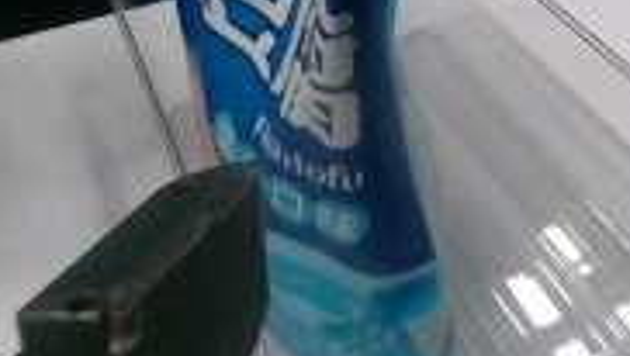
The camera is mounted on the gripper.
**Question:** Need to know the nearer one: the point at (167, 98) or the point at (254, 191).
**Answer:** The point at (254, 191).

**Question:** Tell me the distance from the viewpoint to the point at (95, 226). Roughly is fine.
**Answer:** 35 centimeters.

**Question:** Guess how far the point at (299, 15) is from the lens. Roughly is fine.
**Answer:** 17 centimeters.

